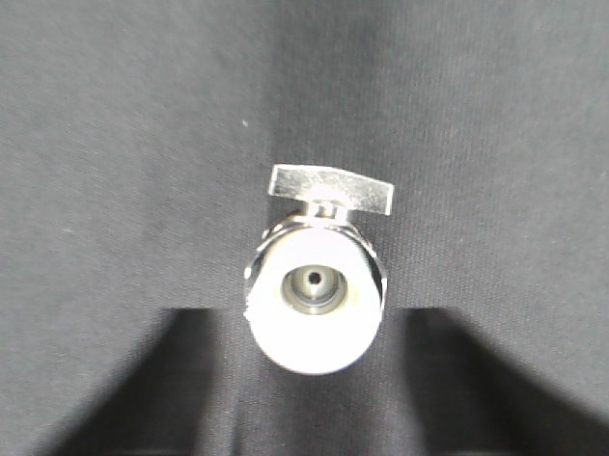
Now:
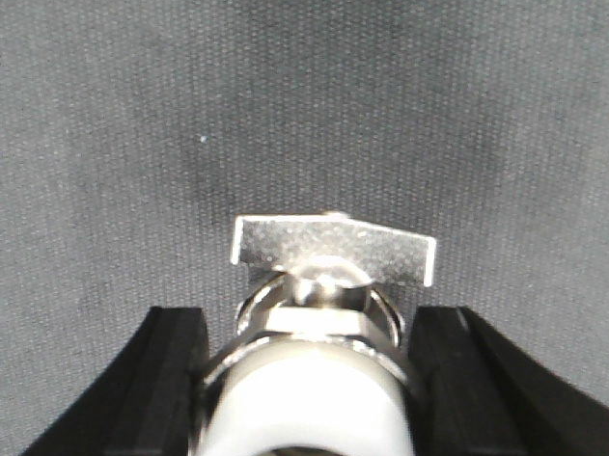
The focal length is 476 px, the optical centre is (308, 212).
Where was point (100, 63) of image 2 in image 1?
[184, 69]
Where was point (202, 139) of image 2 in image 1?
[244, 123]
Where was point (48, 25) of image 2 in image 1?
[153, 43]
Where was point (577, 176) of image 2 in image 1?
[490, 164]
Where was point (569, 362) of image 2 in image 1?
[490, 301]
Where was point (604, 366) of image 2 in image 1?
[516, 306]
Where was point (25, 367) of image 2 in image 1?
[91, 285]
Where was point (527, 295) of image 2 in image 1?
[459, 247]
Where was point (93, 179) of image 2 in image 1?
[166, 146]
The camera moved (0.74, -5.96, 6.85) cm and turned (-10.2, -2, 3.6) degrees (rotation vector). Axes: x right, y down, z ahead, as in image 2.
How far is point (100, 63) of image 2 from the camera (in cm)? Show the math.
Match in image 1: (184, 69)
Lens distortion: small
With the camera's turn undone = (184, 69) rotated by (10.2, 2, -3.6) degrees = (181, -19)
Shift in y = -19 − 63 = -82 px
Pixels from centre = -19 − 212 = -231 px
Depth = (focal length × move down − pixels from centre × move ahead) ÷ shift = (476 × (-5.96) − (-231) × 6.85) ÷ (-82) = (-2836.96 − (-1582.35)) ÷ (-82) = -1254.61 ÷ (-82) = 15.3 cm
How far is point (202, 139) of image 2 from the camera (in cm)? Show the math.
Match in image 1: (244, 123)
Lens distortion: small
With the camera's turn undone = (244, 123) rotated by (10.2, 2, -3.6) degrees = (250, 36)
Shift in y = 36 − 139 = -103 px
Pixels from centre = 36 − 212 = -176 px
Depth = (focal length × move down − pixels from centre × move ahead) ÷ shift = (476 × (-5.96) − (-176) × 6.85) ÷ (-103) = (-2836.96 − (-1205.6)) ÷ (-103) = -1631.36 ÷ (-103) = 15.8 cm
